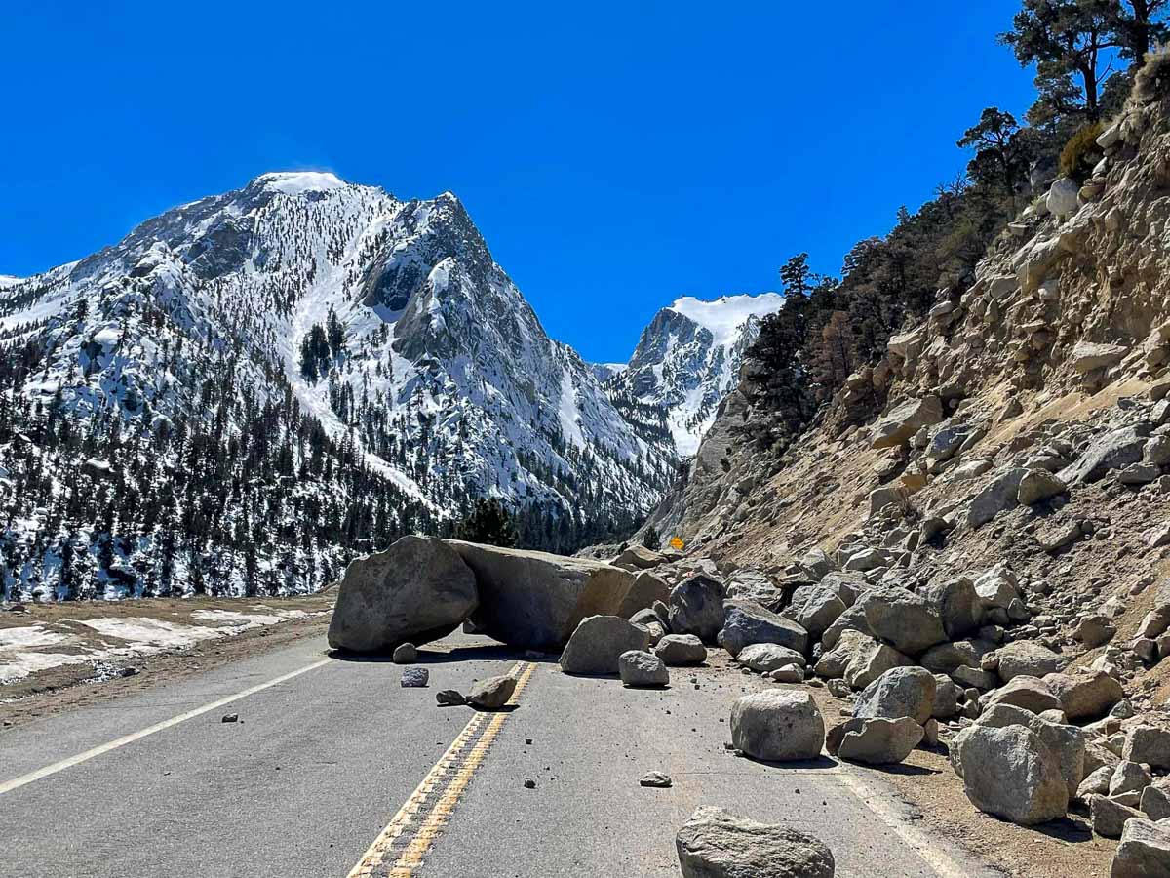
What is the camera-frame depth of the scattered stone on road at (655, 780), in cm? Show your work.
Opposite edges: (638, 780), (672, 783)
True size across the line of sight ≈ 32.4 cm
Apparent size = sqrt((672 - 638)^2 + (783 - 780)^2) = 34 px
Focal length ≈ 810 px
Depth = focal length * true size / apparent size = 810 * 32.4 / 34 = 771.9 cm
